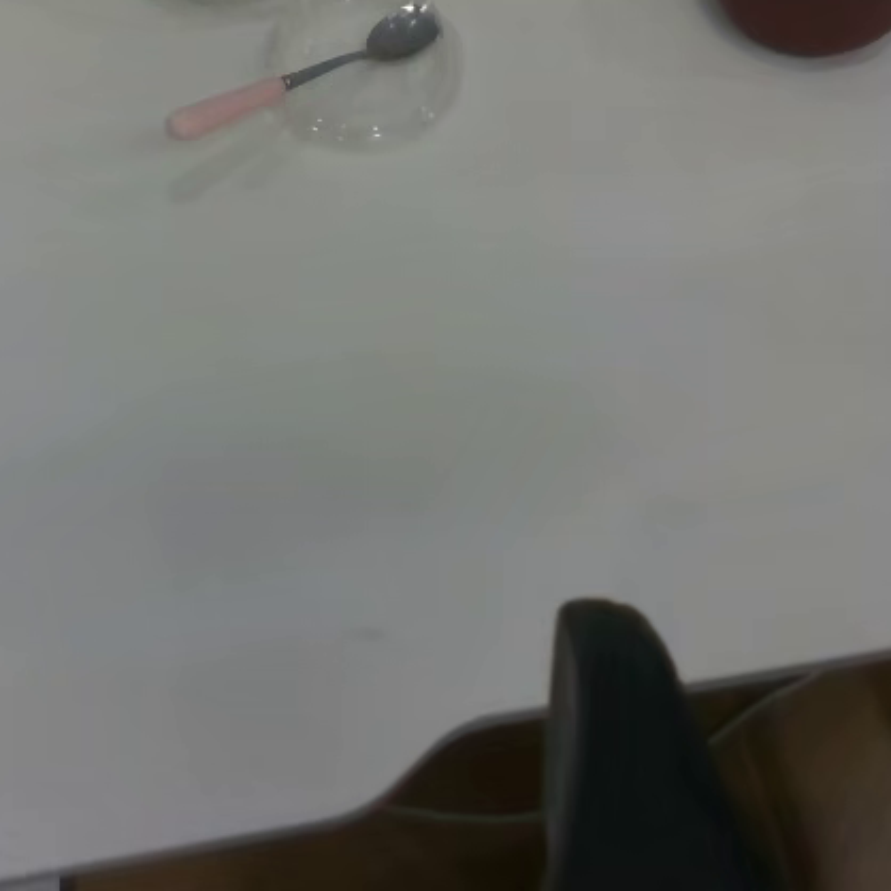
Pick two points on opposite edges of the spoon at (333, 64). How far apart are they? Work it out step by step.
Actual span ≈ 13.2 cm
Opposite edges: (177, 137), (436, 17)
Span in the image = √((436 - 177)² + (137 - 17)²) = 285 px
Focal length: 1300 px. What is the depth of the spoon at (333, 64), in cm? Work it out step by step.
Depth = focal length × actual span / span in the image = 1300 × 13.2 / 285 = 60.2 cm
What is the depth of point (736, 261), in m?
0.54
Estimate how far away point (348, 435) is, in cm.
51.6
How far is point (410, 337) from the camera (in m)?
0.53
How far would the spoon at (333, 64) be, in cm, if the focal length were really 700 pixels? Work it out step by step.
Depth = focal length × actual span / span in the image = 700 × 13.2 / 285 = 32.4 cm
